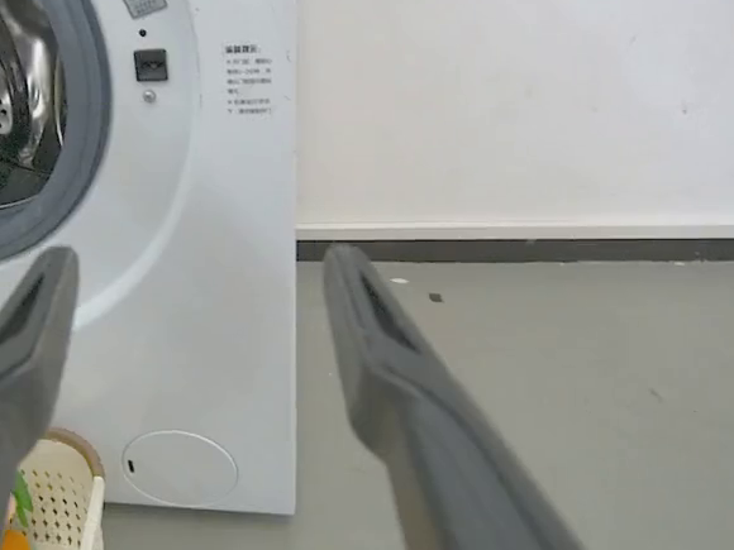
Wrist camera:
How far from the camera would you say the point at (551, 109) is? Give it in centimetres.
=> Its depth is about 98 cm.
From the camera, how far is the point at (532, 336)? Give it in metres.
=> Depth: 0.96 m.
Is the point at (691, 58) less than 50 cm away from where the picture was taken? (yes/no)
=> No
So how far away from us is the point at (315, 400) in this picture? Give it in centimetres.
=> 82 cm.
